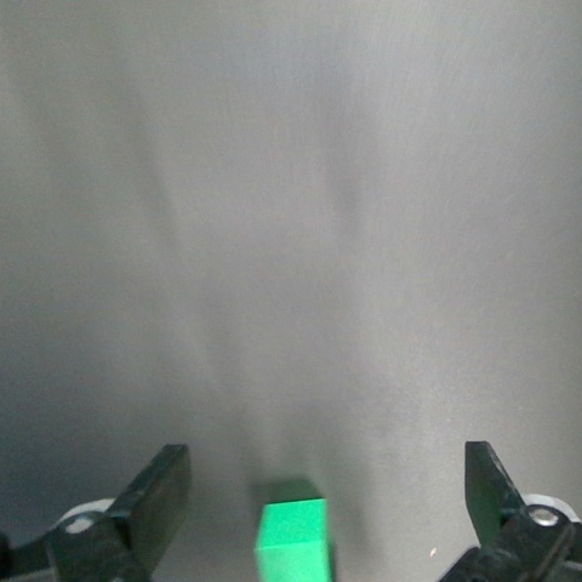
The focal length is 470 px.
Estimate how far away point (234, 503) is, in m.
0.29
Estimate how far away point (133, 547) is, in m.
0.11
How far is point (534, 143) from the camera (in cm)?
24.0
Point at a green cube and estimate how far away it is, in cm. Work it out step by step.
Pixel: (291, 546)
Edge pixels: (257, 545), (328, 539)
Size in pixels = √((328 - 257)² + (545 - 539)²) = 71 px
Real size ≈ 3.9 cm
Distance = focal length × real size / size in pixels = 470 × 3.9 / 71 = 25.8 cm
